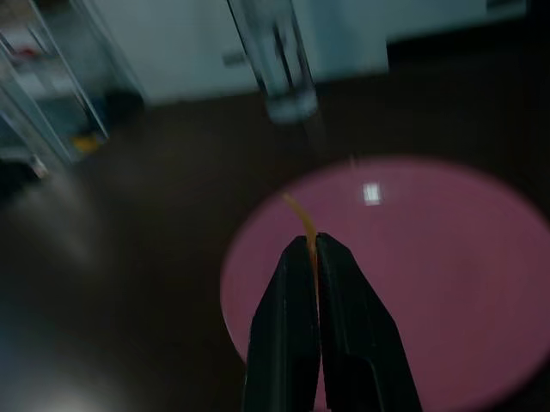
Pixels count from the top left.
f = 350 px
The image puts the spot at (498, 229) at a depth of 21.9 cm.
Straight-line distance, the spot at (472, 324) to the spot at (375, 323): 14.1 cm.
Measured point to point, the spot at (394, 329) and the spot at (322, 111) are 45.1 cm apart.
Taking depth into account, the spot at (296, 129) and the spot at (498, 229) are 30.6 cm apart.
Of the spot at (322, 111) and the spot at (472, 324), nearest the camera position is the spot at (472, 324).
